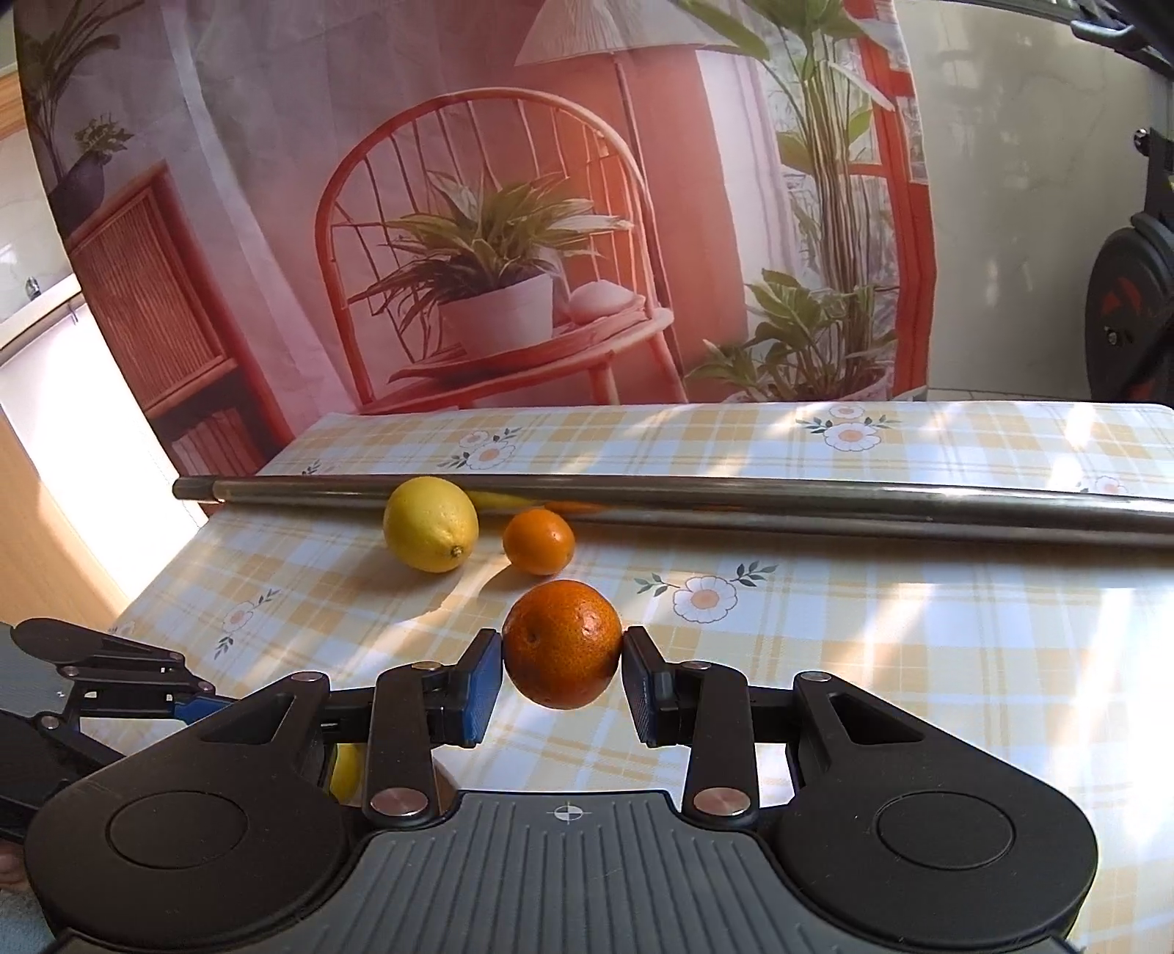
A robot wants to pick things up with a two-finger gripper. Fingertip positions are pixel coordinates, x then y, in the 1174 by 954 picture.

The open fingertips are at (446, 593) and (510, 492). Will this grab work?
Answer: No

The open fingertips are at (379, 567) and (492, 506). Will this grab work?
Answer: Yes

